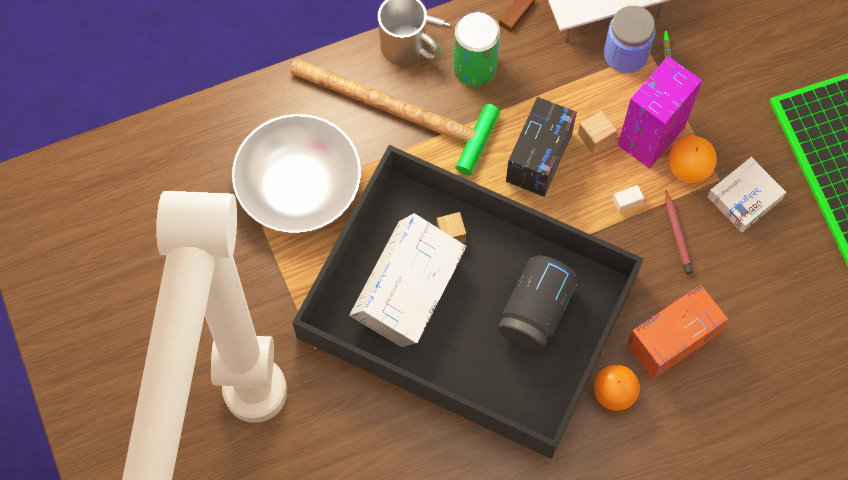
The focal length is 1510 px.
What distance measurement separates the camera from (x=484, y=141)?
2.243 m

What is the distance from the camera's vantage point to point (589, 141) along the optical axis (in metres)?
2.237

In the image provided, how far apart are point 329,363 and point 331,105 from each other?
406mm

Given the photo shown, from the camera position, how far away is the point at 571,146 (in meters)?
2.262

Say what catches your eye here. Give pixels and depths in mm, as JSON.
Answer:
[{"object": "mug", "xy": [405, 32], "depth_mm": 2329}, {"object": "box", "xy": [677, 331], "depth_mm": 2091}]

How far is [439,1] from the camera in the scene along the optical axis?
128.19 inches

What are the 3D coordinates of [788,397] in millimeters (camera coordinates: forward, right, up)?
(2127, 514, -222)

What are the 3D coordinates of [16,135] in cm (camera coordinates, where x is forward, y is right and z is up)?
(314.8, -85.0, 21.8)

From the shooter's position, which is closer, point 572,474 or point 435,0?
point 572,474

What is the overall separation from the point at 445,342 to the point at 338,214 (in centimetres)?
24.1

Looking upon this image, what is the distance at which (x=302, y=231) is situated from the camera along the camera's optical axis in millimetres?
2172

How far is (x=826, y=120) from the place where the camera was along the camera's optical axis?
2.259 m

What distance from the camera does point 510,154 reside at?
7.408 feet

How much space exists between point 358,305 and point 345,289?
0.074 m

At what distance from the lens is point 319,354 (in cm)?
215.2

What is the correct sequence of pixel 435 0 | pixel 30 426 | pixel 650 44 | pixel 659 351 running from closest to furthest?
1. pixel 659 351
2. pixel 650 44
3. pixel 30 426
4. pixel 435 0

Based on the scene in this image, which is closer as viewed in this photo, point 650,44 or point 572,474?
point 572,474

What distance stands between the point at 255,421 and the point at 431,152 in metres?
0.482
